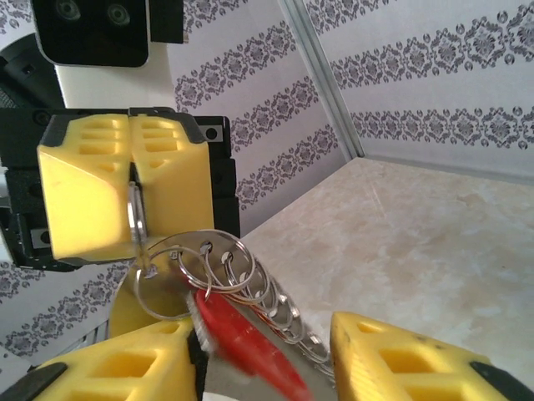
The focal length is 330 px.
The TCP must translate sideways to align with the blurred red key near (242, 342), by 7 millimetres to the left.
